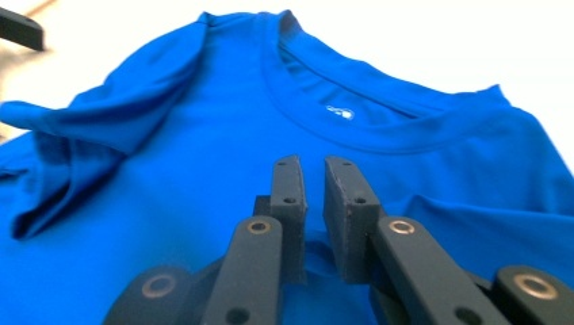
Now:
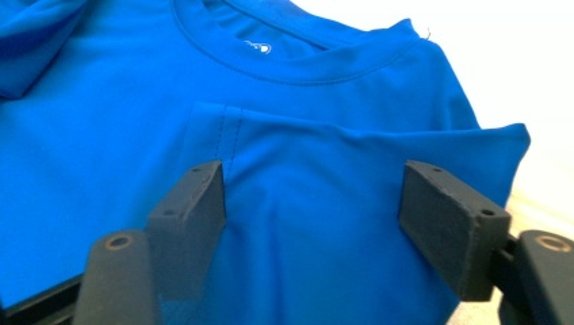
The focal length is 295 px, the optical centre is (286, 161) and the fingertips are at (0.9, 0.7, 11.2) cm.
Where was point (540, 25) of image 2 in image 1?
out of view
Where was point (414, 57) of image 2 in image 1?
[506, 128]
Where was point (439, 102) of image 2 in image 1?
[537, 178]
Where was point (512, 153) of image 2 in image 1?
out of view
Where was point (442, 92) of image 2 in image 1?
[540, 168]
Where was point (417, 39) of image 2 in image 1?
[508, 108]
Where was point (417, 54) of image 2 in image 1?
[509, 125]
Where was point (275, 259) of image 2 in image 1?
out of view
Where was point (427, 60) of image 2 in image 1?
[520, 131]
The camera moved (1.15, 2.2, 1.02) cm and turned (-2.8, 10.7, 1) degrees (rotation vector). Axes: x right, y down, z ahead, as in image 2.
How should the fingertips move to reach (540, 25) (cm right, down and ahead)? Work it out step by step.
Match in image 1: out of view, so can't triangulate
Depth by eye ≈ 15.5 cm
Right of the camera ≈ 13.5 cm
Down from the camera ≈ -7.2 cm
From the fingertips = (right, down, depth) - fingertips = (13.5, -7.2, 15.5) - (0.9, 0.7, 11.2) = (12.6, -7.9, 4.3) cm
Would the fingertips close on that exact spot? no
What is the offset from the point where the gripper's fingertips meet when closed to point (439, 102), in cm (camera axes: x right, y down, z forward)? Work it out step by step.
Match in image 1: (537, 178)
Lens distortion: small
With the camera's turn undone = (537, 178) rotated by (2.8, -10.7, -1) degrees = (454, 159)
Shift in y = 159 - 102 = 57 px
Pixels from centre = 159 - 161 = -2 px
Depth = (focal length · move down - pixels from centre · move ahead) / shift = (295 · 2.2 - (-2) · 1.02) / 57 = (649 - (-2.04)) / 57 = 651.04 / 57 = 11.4 cm
Right of the camera = (x - centre x) · depth / focal length = (439 - 286) · 11.4 / 295 = 5.9 cm
Down from the camera = (y - centre y) · depth / focal length = (102 - 161) · 11.4 / 295 = -2.3 cm
From the fingertips = (right, down, depth) - fingertips = (5.9, -2.3, 11.4) - (0.9, 0.7, 11.2) = (5.0, -3.0, 0.2) cm
Would the fingertips close on that exact spot? no
